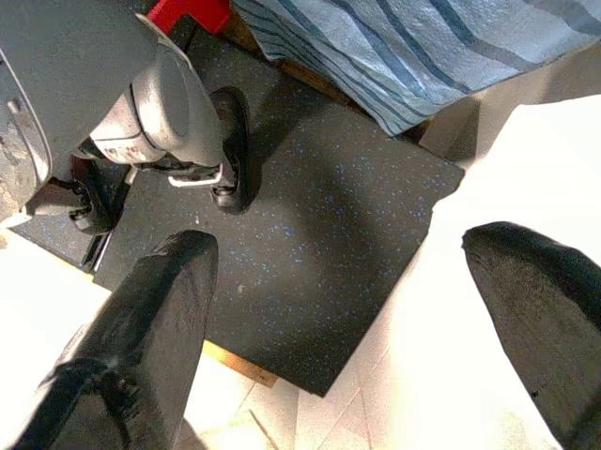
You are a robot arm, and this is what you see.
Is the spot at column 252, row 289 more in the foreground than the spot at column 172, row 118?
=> no
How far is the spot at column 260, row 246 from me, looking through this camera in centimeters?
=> 65.2 cm
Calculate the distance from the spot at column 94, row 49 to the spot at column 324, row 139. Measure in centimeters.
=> 46.0 cm
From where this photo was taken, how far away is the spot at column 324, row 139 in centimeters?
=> 61.2 cm
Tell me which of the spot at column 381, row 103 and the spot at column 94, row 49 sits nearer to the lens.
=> the spot at column 94, row 49
